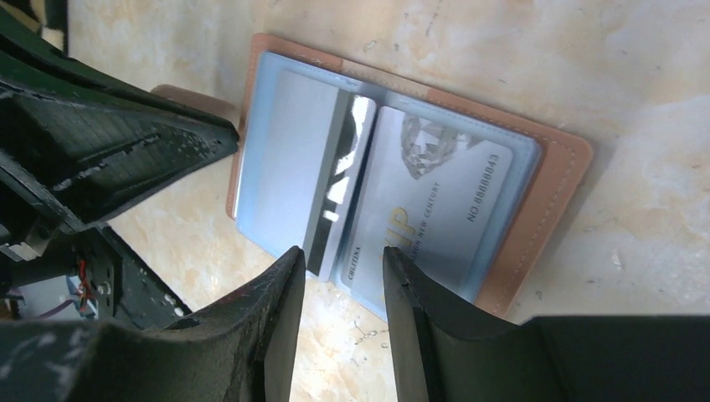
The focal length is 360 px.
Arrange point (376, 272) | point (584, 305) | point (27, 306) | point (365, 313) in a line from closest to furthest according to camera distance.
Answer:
point (584, 305), point (376, 272), point (365, 313), point (27, 306)

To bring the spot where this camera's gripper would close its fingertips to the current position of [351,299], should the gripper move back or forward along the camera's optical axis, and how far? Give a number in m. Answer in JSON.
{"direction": "forward", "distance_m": 0.035}

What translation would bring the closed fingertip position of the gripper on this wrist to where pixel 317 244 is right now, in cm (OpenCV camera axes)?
(-1.4, -0.1, 2.0)

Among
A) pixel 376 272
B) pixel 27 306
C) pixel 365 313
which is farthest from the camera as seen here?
pixel 27 306

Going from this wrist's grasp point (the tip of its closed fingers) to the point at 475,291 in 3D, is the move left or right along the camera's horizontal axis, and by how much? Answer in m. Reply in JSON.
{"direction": "right", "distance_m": 0.048}

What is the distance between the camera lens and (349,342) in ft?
0.62

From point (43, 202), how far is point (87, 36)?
0.24 metres

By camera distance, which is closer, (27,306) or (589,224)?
(589,224)

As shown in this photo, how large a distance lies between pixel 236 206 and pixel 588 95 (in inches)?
6.68

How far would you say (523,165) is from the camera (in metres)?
0.12

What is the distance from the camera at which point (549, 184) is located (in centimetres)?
11.9

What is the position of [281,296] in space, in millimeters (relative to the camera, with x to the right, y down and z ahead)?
(-20, 25, 98)

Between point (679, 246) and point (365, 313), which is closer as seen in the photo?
point (679, 246)

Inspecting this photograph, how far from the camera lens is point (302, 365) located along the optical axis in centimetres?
21.5

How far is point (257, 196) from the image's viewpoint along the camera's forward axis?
0.19 meters

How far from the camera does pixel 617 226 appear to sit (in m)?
0.11

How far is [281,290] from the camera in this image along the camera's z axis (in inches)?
3.95

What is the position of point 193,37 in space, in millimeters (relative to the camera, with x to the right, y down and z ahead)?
(-101, -103, 223)

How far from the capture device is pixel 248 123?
183 mm

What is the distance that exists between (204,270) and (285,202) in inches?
4.90

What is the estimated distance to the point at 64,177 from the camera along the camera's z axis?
15.5cm

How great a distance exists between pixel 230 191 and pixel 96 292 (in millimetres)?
263

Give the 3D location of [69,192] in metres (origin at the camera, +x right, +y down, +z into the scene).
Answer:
(-0.126, -0.005, 0.158)

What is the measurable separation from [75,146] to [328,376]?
0.554ft

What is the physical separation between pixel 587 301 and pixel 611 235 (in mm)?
24

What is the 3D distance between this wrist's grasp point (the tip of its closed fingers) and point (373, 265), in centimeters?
1.5

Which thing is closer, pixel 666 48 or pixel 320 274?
pixel 666 48
